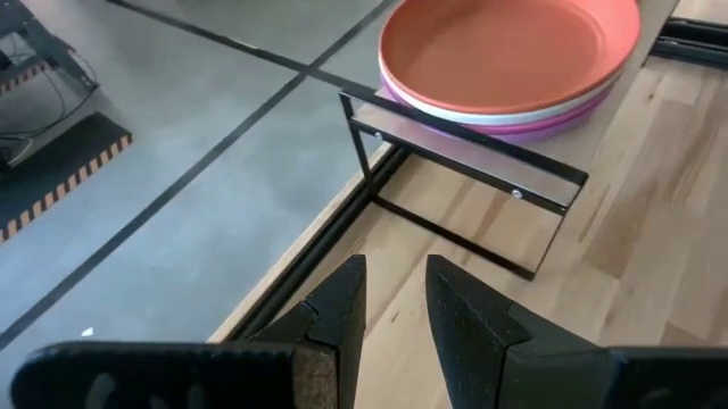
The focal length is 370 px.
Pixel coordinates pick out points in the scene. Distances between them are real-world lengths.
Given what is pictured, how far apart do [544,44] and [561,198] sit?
0.462 ft

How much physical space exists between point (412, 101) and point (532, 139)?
94mm

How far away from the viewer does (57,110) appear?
2335mm

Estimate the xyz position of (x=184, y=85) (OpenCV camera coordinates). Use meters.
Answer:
(-1.149, -0.774, 2.313)

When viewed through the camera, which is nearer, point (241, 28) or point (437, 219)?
point (437, 219)

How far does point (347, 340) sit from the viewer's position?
6.4 centimetres

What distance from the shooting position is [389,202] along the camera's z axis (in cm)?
46.2

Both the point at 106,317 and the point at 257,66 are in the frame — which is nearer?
the point at 106,317

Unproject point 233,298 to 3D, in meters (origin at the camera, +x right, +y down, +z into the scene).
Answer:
(-0.511, 0.348, 1.414)

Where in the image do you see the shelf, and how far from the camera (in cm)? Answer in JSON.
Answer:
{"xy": [469, 153], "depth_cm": 29.7}

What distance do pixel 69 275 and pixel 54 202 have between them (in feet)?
1.721

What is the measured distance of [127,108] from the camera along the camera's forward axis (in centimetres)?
227.0

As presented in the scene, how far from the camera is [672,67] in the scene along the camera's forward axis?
522 mm

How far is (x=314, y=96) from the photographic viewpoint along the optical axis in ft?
6.699

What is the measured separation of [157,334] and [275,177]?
80.2 centimetres

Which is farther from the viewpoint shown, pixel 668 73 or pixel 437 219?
pixel 668 73

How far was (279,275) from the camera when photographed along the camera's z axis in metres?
0.413

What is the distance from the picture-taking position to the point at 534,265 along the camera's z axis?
390 millimetres
